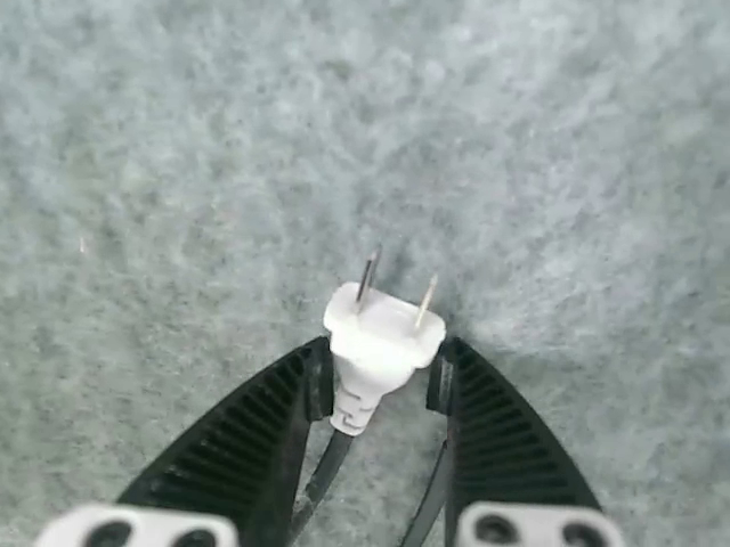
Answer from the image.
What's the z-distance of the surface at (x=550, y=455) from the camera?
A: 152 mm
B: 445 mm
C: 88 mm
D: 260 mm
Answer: C
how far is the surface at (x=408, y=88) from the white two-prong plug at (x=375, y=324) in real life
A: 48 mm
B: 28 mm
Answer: A
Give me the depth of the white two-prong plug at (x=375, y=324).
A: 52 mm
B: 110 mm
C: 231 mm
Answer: B
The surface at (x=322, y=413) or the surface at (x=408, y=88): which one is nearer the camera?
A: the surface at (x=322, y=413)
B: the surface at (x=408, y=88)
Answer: B
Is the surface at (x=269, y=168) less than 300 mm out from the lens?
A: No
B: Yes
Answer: B
